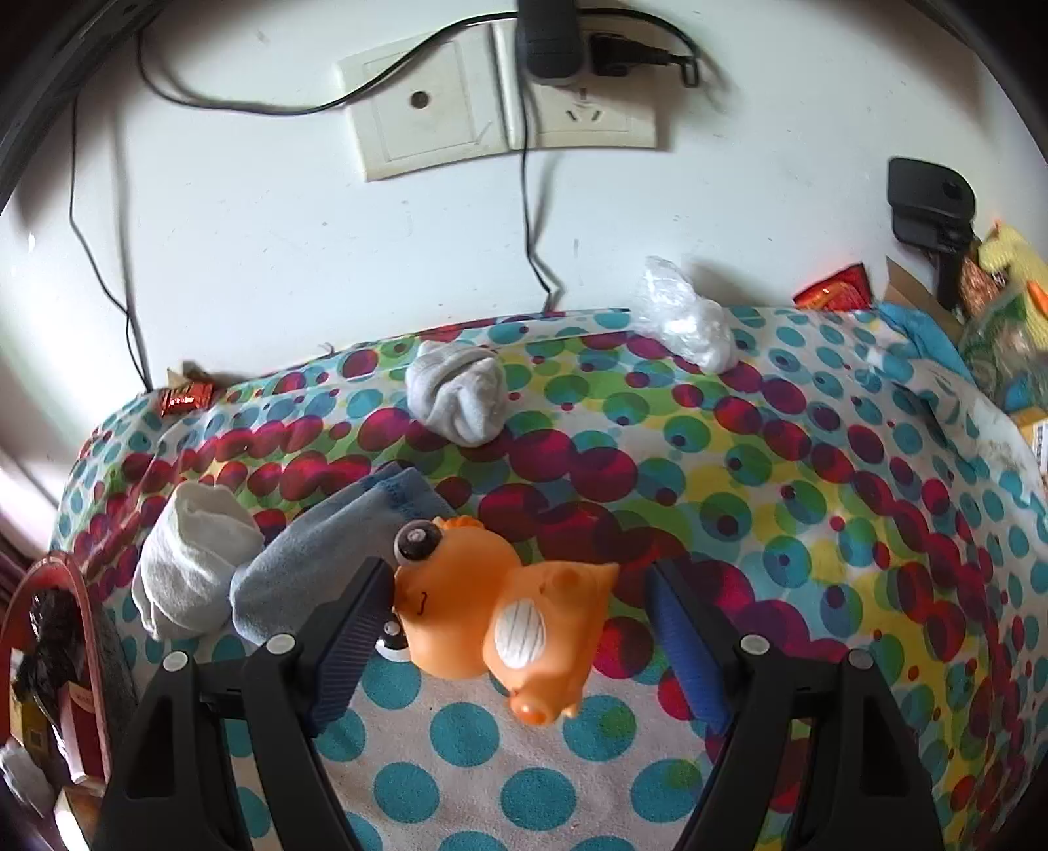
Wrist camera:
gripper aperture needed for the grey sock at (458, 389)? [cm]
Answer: That'd be about 4.9cm.
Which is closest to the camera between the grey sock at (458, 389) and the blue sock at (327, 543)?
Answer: That's the blue sock.
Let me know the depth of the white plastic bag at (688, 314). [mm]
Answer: The depth is 197mm.
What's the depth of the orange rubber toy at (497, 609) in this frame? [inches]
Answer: Roughly 4.0in.
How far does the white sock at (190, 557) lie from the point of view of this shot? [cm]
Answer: 11.7cm, roughly.
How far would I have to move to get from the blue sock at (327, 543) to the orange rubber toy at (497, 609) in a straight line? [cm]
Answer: Looks like 7.0cm.
